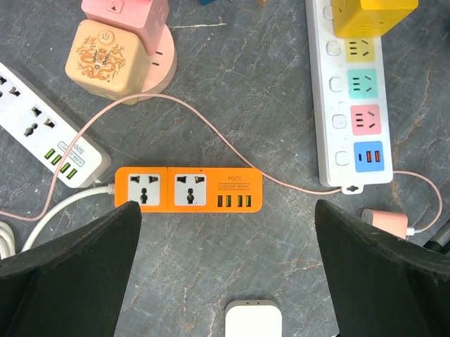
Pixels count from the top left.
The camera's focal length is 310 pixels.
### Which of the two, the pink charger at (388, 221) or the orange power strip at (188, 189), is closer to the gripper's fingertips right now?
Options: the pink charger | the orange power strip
the orange power strip

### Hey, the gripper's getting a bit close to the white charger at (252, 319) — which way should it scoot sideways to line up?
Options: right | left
right

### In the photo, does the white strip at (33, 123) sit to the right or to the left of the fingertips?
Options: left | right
left

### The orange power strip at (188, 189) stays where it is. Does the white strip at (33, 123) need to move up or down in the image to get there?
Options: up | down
down

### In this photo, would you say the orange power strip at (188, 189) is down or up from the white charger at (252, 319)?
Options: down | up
up

